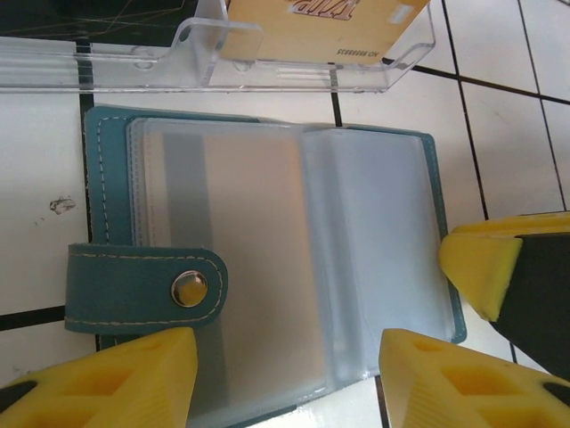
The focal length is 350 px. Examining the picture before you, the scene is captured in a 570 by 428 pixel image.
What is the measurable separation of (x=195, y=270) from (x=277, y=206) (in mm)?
42

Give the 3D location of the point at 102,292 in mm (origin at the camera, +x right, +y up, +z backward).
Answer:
(-45, -19, -87)

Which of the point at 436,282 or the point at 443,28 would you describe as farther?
the point at 443,28

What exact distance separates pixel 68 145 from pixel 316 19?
0.317 feet

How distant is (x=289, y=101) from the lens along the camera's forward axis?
147mm

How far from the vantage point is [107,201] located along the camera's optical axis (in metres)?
0.103

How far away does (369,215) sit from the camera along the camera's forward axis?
0.472 ft

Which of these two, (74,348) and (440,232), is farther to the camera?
(440,232)

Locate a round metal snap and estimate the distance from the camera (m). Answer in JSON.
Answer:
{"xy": [189, 289], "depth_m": 0.093}

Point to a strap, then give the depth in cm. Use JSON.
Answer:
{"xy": [116, 290], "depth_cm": 8.8}

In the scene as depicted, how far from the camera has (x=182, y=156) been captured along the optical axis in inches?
4.49

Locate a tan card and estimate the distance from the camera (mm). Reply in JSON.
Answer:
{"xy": [312, 27], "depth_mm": 134}

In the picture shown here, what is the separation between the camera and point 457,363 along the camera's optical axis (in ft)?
0.234

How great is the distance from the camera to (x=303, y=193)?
5.18 inches

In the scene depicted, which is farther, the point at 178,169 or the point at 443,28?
the point at 443,28

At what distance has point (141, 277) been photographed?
90mm

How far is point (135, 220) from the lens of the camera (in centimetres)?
10.4

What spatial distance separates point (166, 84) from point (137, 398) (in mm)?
100

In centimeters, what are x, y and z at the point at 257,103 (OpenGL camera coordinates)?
(-1.0, 4.4, -14.0)

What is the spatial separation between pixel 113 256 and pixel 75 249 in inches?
0.41
